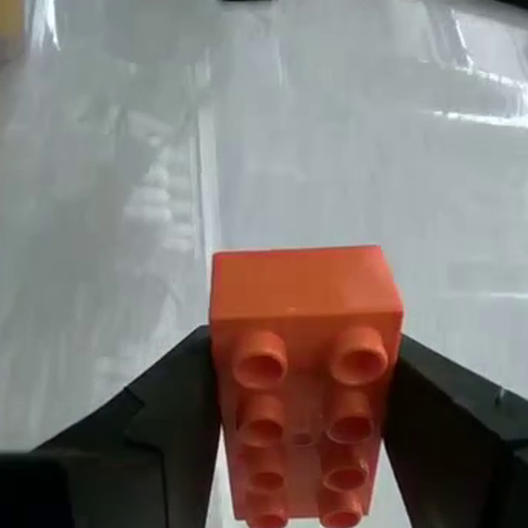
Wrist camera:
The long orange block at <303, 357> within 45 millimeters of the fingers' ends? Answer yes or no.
yes

